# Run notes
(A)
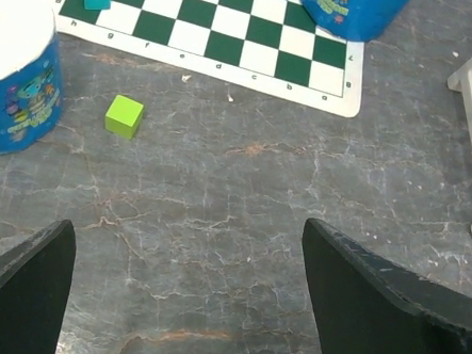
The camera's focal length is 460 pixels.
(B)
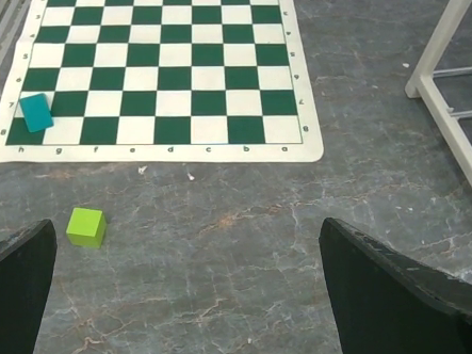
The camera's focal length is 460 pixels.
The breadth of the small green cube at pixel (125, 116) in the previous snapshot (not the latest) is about 3 centimetres.
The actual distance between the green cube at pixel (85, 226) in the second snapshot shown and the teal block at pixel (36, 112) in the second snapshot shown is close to 15 centimetres.
